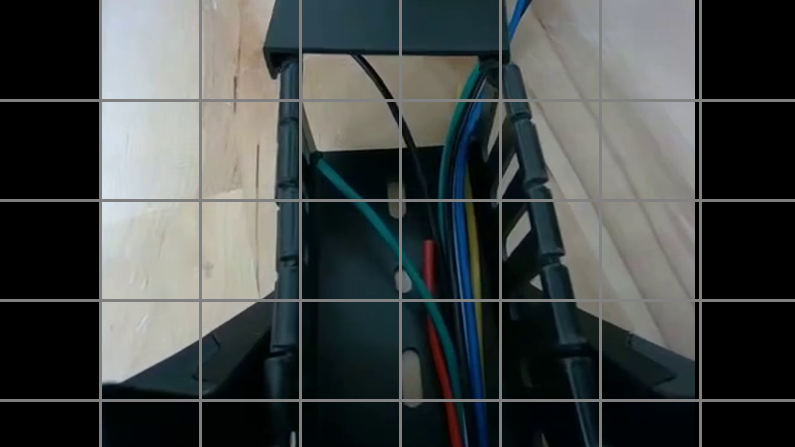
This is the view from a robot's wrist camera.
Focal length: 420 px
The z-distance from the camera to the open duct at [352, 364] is 10.1cm.
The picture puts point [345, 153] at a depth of 12.8cm.
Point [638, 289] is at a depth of 12.3cm.
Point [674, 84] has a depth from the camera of 15.4cm.
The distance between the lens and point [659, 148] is 14.3cm.
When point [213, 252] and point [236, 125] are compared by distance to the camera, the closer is point [213, 252].
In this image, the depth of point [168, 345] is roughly 11.5cm.
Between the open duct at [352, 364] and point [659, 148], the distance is 12.1cm.
